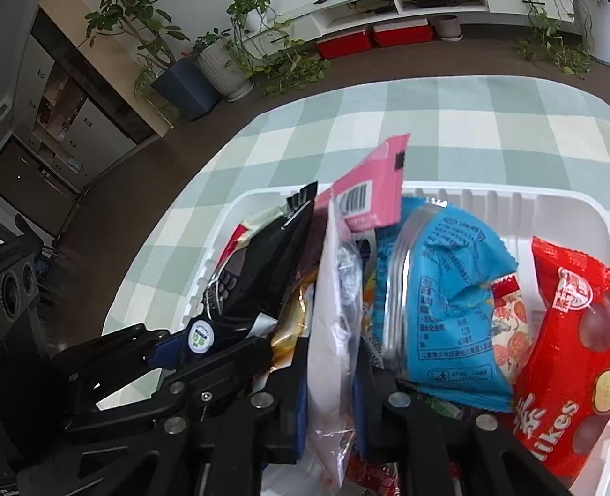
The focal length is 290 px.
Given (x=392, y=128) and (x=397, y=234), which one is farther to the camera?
(x=392, y=128)

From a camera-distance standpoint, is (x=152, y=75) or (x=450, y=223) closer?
(x=450, y=223)

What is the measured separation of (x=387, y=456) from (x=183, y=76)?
2307 mm

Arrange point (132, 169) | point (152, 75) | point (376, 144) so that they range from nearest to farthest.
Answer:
1. point (376, 144)
2. point (152, 75)
3. point (132, 169)

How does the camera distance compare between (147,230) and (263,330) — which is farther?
(147,230)

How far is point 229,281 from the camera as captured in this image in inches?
5.25

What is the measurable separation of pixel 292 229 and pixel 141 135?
321.3cm

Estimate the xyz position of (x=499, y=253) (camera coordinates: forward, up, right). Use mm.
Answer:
(92, -1, 74)

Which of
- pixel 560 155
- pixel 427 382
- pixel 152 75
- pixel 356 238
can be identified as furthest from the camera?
pixel 152 75

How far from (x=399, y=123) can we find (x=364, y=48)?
66.44 inches

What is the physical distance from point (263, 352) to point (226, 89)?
2126mm

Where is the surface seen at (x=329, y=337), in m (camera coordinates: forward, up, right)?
(0.092, -0.030, 0.008)

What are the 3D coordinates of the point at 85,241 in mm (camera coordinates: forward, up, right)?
(2366, 125, -2317)

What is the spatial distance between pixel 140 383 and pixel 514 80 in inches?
18.79

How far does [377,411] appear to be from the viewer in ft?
0.225

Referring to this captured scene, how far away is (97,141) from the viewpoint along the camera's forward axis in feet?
8.724

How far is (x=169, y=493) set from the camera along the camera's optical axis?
38 mm

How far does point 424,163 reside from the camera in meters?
0.197

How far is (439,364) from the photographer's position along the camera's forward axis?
0.268 ft

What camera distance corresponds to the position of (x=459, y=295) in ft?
0.290

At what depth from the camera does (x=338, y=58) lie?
5.132 feet

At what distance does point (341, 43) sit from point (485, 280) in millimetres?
1879

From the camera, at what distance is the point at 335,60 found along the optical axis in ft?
5.127
